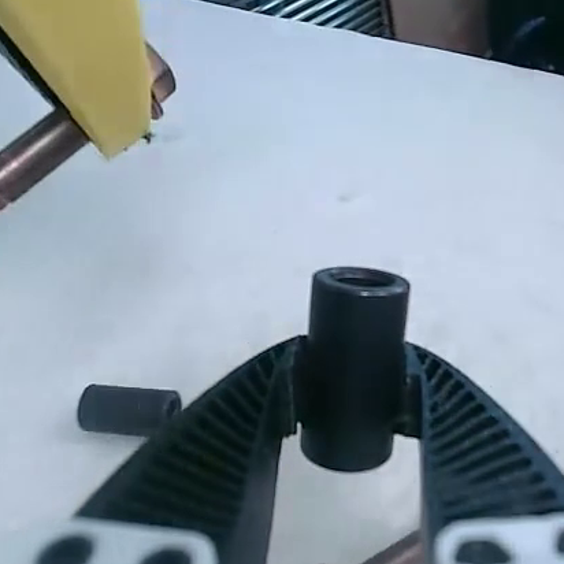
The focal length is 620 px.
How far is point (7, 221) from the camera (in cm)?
33.2
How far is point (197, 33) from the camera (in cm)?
51.5
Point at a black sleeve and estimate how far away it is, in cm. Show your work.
Pixel: (359, 326)
Edges: (336, 470), (368, 269)
Span in the image = √((368 − 336)² + (470 − 269)²) = 204 px
Real span ≈ 4.2 cm
Depth = focal length × real span / span in the image = 620 × 4.2 / 204 = 12.8 cm
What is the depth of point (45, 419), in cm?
23.8
